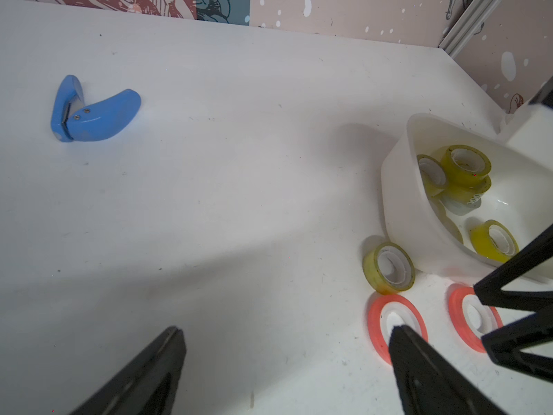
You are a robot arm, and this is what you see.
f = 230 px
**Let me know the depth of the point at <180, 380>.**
147 mm

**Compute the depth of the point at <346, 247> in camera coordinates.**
221 mm

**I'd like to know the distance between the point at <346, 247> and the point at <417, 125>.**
152 mm

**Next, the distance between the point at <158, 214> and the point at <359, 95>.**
330 mm

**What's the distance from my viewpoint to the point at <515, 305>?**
156 mm

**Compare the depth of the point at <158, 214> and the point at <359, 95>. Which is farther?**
The point at <359, 95>

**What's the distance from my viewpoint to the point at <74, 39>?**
262 mm

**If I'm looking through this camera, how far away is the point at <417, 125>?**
248 mm

